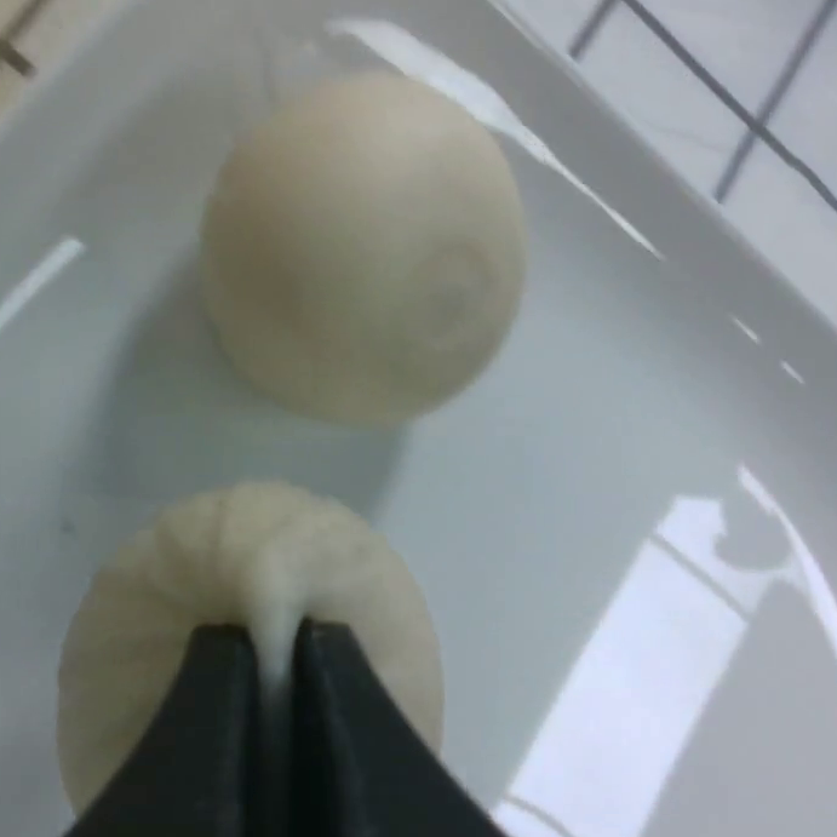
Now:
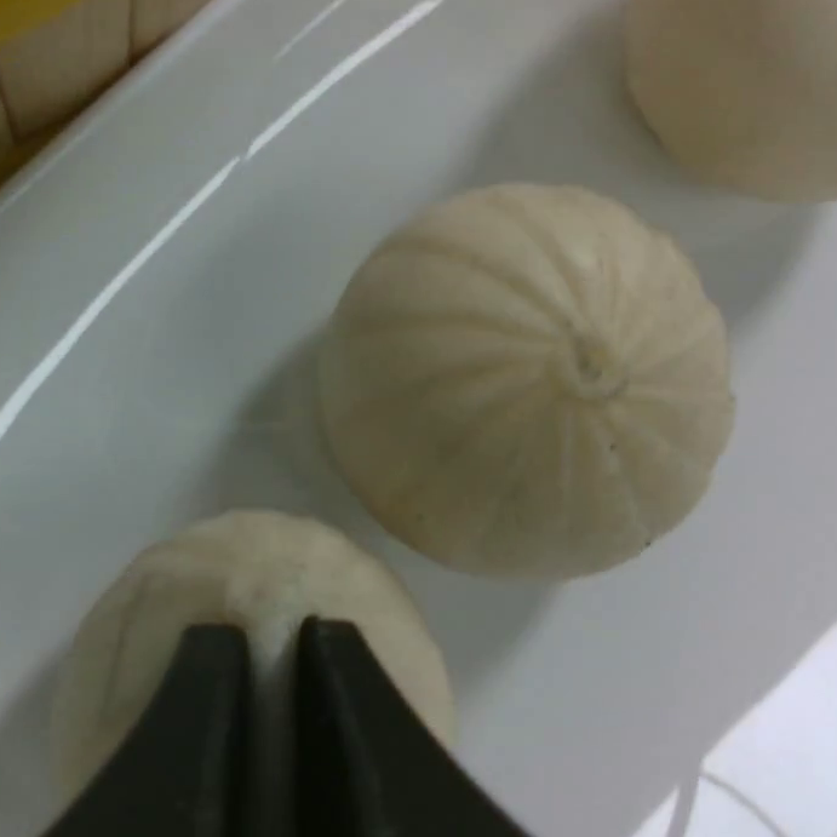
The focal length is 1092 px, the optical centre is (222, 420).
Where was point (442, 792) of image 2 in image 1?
on the gripper
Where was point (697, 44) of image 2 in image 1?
[256, 313]
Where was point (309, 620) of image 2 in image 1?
on the gripper
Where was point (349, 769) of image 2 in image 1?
on the gripper
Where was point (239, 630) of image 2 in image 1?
on the gripper
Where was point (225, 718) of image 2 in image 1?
on the gripper
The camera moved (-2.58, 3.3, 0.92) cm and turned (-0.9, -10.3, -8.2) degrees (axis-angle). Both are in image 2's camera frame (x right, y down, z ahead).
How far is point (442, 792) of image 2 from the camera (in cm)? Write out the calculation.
In image 1: it moves with the camera, so can't triangulate
Estimated depth ~ 8.3 cm
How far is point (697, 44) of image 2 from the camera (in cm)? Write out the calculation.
In image 1: (256, 313)
Lens distortion: small
Without the rotation = (256, 313) rotated by (0.9, 10.3, 8.2) degrees = (472, 313)
Parallax in y = 313 - 44 = 269 px
Pixels from centre = 313 - 420 = -107 px
Depth = (focal length * move down - pixels from centre * move ahead) / parallax = (1092 * 3.3 - (-107) * 0.92) / 269 = (3603.6 - (-98.44)) / 269 = 3702.04 / 269 = 13.8 cm
